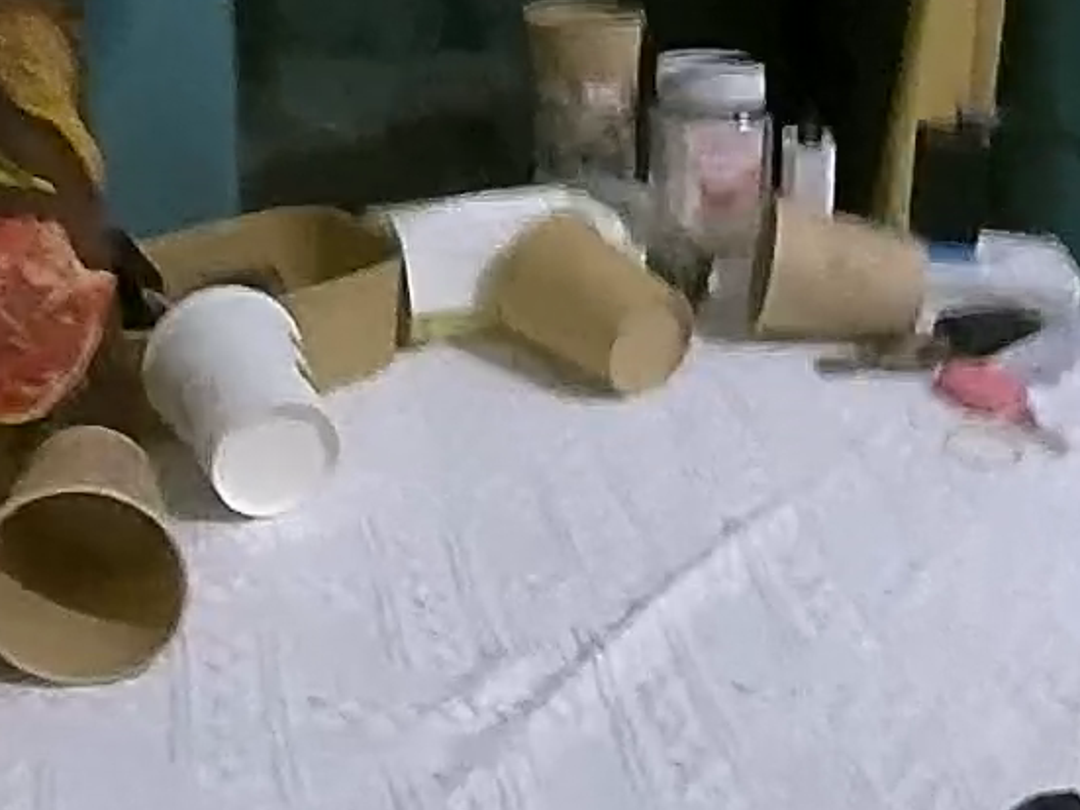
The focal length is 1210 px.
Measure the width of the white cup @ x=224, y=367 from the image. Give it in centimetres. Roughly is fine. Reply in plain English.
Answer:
A gripper closing on the white cup @ x=224, y=367 needs an opening of about 6 centimetres.
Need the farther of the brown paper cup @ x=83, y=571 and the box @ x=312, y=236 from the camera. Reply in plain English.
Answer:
Of the brown paper cup @ x=83, y=571 and the box @ x=312, y=236, the more remote from the camera is the box.
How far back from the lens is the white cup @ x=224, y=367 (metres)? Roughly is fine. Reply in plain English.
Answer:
The white cup @ x=224, y=367 sits 0.48 metres from the camera.
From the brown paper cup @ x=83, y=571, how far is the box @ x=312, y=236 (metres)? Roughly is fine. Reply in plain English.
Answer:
The brown paper cup @ x=83, y=571 and the box @ x=312, y=236 sit about 0.27 metres from each other.
